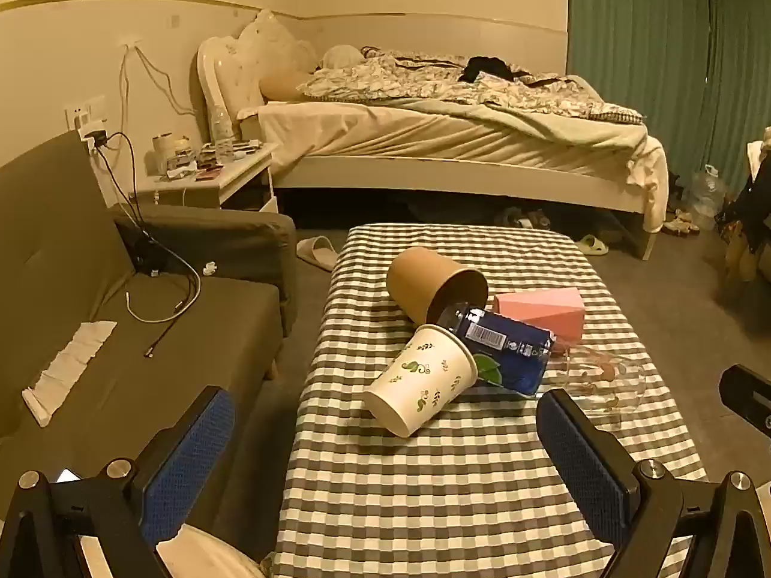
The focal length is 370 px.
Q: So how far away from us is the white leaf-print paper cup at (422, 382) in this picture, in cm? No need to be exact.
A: 28 cm
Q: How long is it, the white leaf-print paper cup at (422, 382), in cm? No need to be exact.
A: 10 cm
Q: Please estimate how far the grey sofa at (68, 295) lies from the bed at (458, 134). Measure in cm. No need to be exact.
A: 141 cm
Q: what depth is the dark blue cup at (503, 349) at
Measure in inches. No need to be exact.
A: 12 in
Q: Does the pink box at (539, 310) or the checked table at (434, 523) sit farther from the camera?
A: the pink box
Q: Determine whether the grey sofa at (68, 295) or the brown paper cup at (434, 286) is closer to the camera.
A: the brown paper cup
